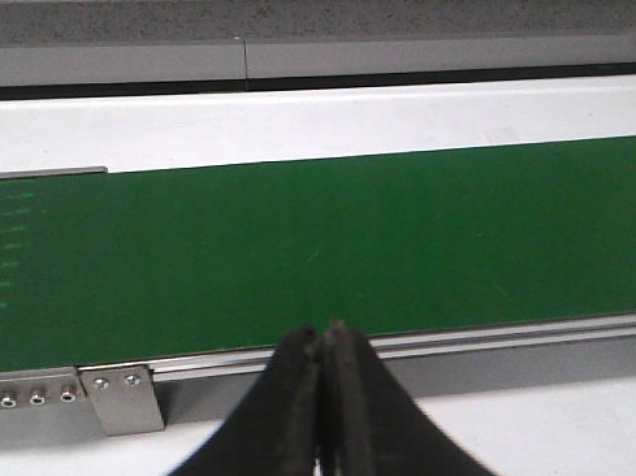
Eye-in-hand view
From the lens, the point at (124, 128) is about 0.56 m away.
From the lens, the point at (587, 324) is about 0.35 m away.
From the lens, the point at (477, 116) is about 0.59 m away.
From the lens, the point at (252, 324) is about 0.34 m away.
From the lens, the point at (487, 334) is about 0.35 m away.
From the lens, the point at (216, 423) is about 0.38 m away.
